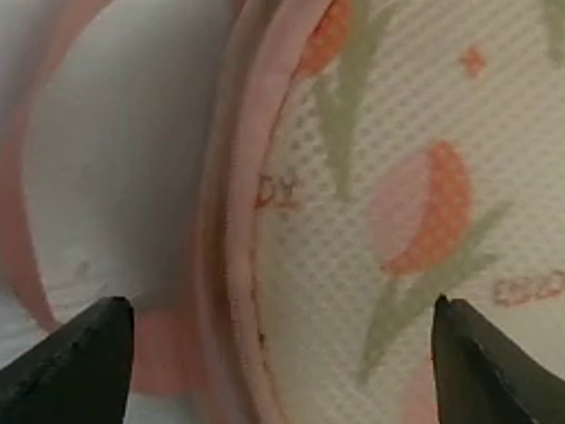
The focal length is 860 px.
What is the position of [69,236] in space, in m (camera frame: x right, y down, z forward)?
(-0.049, 0.005, 0.201)

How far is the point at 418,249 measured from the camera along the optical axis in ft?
0.59

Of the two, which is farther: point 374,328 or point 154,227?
point 154,227

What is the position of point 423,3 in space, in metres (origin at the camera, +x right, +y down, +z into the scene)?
(0.028, -0.041, 0.165)

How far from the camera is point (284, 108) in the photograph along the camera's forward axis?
166 millimetres

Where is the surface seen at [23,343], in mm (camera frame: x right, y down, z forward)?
(-59, 30, 202)

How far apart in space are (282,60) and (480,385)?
0.265 feet

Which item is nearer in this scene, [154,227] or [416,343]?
[416,343]

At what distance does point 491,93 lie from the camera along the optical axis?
17.4cm

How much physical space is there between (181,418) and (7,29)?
0.10 metres

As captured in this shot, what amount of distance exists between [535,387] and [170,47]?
130 mm

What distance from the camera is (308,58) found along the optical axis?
0.538ft

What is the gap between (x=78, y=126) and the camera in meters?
0.20

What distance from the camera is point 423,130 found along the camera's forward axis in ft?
0.56

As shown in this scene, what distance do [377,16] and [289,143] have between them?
0.099 ft

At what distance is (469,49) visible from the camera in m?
0.17

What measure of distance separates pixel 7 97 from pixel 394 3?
0.281ft

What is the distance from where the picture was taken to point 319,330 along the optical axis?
179mm

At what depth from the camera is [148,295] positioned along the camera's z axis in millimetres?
213

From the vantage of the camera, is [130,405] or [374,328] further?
[130,405]
